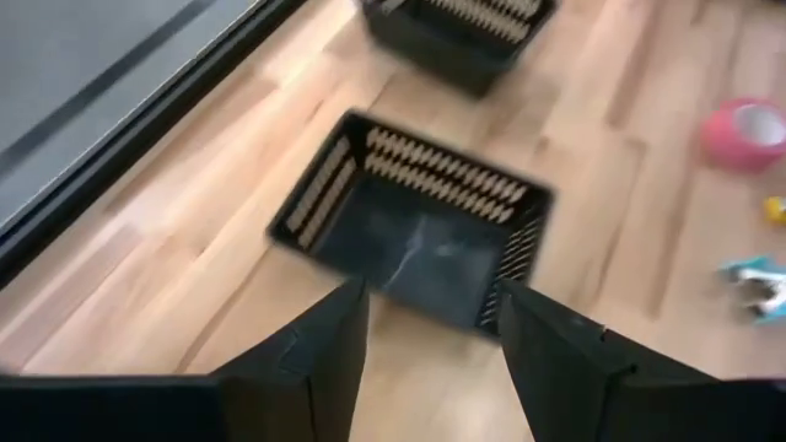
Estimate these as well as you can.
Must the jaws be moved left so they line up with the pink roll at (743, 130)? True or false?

false

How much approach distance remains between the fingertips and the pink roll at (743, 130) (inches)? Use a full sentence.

The approach depth from the fingertips to the pink roll at (743, 130) is about 9.9 in.

